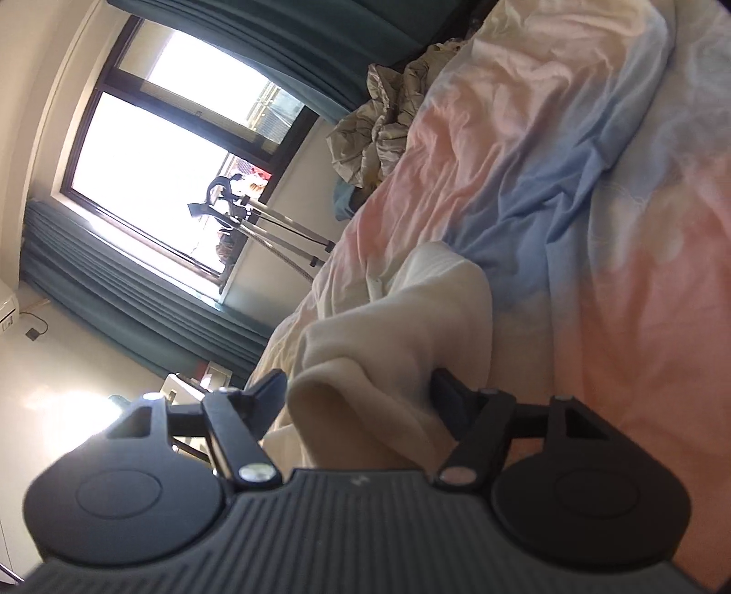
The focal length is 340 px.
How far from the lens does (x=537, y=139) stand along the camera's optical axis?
0.27 m

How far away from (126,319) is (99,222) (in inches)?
25.79

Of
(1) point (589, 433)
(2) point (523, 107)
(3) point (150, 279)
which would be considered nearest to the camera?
(1) point (589, 433)

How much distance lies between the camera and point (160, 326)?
1844mm

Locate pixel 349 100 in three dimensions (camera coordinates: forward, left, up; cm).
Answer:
(137.8, 4.0, 88.3)

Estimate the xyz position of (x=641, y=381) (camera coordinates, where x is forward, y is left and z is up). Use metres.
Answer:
(0.111, -0.129, -0.040)

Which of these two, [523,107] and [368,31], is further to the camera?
[368,31]

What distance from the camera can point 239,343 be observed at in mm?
1922

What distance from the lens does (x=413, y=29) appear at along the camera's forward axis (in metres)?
1.27

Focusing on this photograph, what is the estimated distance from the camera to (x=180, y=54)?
4.471ft

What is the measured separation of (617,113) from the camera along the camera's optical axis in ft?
0.56

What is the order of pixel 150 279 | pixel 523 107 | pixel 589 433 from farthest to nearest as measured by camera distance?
pixel 150 279
pixel 523 107
pixel 589 433

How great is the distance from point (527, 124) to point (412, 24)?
1492 mm

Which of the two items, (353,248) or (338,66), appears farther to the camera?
(338,66)

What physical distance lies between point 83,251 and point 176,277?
0.68 m

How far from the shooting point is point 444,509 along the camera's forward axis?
0.05 metres

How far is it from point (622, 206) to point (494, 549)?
0.20 meters

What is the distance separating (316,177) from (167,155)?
0.94 meters

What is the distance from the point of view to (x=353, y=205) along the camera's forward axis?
1.39 meters

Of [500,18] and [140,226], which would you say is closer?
[500,18]

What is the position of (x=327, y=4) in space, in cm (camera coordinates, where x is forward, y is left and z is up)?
(117.8, 14.6, 137.9)

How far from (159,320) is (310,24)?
1832mm

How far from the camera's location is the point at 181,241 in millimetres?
1936
